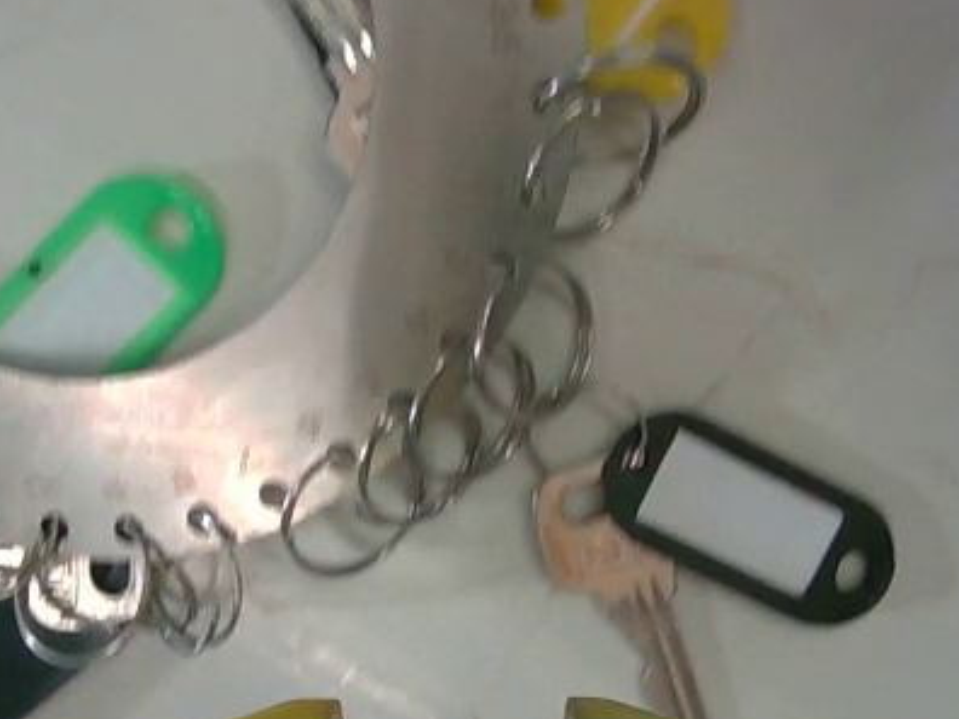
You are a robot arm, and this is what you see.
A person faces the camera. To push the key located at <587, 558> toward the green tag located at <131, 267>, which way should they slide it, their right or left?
Right
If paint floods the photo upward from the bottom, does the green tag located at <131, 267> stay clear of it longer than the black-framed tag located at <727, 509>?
Yes
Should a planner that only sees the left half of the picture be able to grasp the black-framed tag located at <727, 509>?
No
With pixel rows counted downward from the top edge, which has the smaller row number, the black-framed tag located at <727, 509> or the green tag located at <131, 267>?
The green tag
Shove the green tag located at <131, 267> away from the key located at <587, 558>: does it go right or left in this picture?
Left
